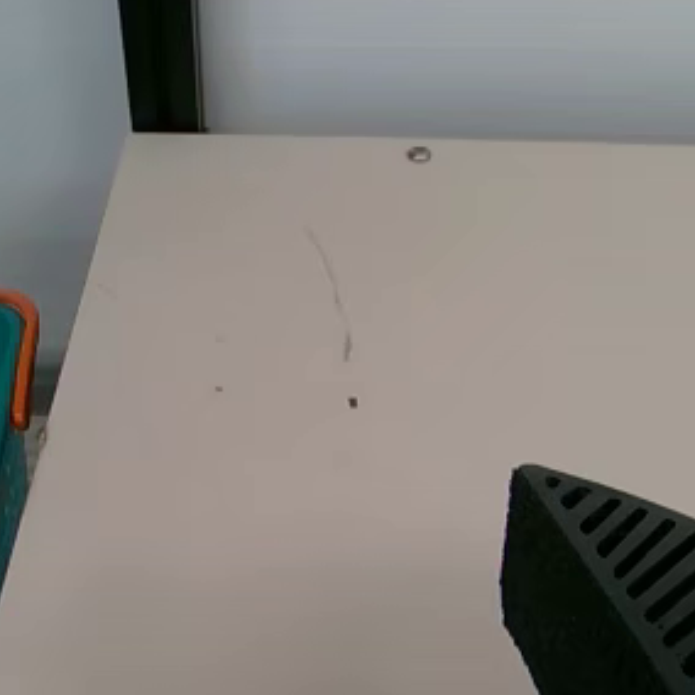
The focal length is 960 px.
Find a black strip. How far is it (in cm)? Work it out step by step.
Location: (148, 64)
Endpoints: (121, 24), (195, 19)
Apparent size = sqrt((195 - 121)^2 + (24 - 19)^2) = 74 px
Physical size: about 4.0 cm
Distance from the camera = focal length * physical size / apparent size = 960 * 4.0 / 74 = 51.9 cm
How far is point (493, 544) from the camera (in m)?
0.361
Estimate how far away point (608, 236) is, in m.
0.492
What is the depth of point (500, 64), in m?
0.566
